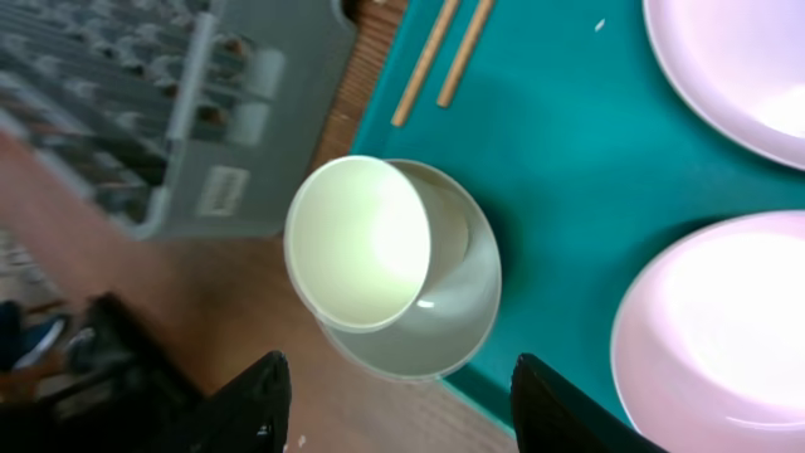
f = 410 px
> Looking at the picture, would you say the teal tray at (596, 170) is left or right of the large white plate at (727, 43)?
left
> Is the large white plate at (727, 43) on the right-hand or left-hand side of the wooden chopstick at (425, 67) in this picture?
right
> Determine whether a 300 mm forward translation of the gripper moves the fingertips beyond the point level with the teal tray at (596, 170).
yes
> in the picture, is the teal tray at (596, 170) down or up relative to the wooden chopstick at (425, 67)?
down
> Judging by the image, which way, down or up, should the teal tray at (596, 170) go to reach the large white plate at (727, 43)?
up
